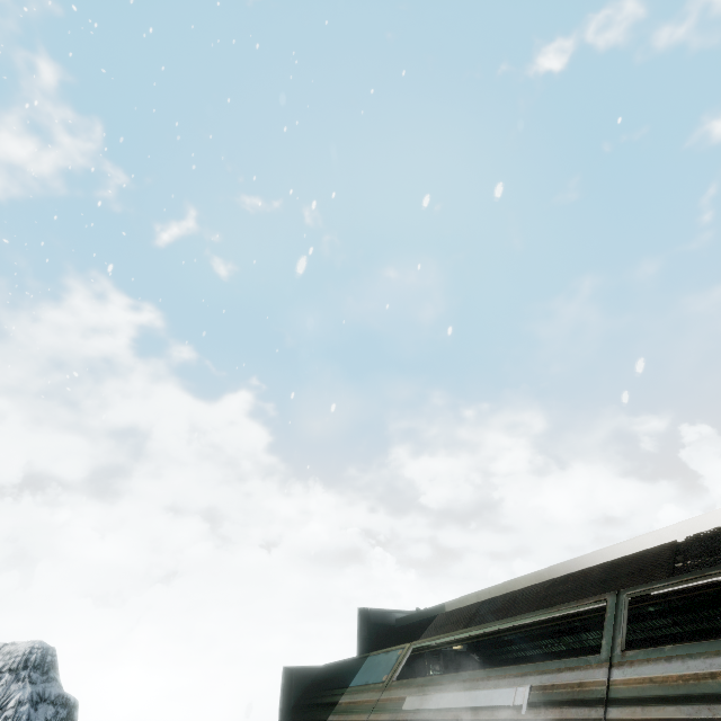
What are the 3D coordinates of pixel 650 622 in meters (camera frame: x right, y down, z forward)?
(5.18, 4.68, 6.44)

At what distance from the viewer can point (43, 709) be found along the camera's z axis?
28.9 ft

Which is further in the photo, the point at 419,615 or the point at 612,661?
the point at 419,615

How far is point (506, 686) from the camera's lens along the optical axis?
350cm

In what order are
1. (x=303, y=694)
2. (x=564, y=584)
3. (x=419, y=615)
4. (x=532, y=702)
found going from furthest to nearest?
(x=419, y=615)
(x=303, y=694)
(x=564, y=584)
(x=532, y=702)

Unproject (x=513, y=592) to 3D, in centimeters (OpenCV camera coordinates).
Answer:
(266, 403, 628)

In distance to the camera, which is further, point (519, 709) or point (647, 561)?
point (647, 561)

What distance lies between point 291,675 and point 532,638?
534 centimetres

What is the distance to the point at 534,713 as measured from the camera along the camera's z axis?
9.93ft

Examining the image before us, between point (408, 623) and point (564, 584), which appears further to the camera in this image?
point (408, 623)

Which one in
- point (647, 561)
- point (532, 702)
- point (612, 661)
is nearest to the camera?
point (612, 661)

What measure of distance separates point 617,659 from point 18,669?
13.7m

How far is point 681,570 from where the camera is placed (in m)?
4.04

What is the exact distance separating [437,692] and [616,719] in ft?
7.72

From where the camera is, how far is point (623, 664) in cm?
281

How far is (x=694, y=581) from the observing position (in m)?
2.96

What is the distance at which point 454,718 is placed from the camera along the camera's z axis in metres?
3.67

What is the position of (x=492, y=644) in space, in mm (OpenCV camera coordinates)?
(3265, 7015, 8891)

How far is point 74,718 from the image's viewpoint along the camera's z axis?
9.28 m

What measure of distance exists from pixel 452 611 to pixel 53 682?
10.7 meters

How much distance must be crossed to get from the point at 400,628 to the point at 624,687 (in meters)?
7.13

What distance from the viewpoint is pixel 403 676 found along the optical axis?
8.52 m

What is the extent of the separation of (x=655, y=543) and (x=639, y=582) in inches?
37.7
